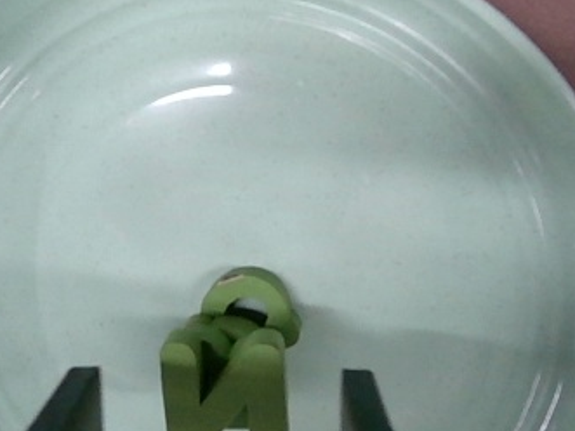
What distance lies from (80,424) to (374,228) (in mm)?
87

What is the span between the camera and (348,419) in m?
0.14

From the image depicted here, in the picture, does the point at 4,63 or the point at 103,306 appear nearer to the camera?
the point at 4,63

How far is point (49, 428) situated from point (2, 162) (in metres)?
0.09

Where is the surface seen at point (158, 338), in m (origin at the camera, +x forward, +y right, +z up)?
(0.196, -0.037, -0.035)

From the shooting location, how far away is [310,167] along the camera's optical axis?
18.0cm

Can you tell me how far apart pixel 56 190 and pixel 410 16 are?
0.350 feet

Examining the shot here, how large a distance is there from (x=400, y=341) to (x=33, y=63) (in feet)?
0.41

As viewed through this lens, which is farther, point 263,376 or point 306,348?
point 306,348

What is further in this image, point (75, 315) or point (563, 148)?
point (75, 315)

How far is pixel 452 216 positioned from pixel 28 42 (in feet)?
0.39

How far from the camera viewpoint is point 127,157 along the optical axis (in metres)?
0.18

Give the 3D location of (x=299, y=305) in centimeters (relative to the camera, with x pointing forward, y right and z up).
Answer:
(19.0, 0.3, -2.5)

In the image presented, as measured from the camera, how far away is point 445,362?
0.19 meters

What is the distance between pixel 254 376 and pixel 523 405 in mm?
76

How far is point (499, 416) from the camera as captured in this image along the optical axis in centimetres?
18.8

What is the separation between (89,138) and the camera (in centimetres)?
18.3

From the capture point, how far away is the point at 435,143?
0.17 meters

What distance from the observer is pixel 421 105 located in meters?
0.17

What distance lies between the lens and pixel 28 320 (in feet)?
0.65

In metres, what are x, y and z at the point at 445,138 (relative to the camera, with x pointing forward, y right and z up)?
(0.173, 0.040, 0.020)
